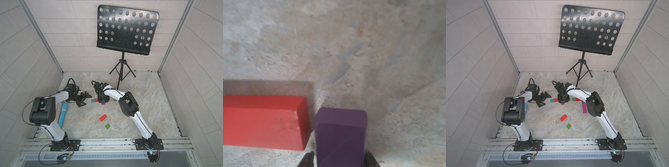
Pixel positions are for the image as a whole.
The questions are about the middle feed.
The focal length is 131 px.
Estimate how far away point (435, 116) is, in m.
0.080
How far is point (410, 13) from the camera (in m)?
0.064
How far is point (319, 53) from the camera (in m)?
0.077
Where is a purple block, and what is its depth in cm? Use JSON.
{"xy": [339, 142], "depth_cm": 7.5}
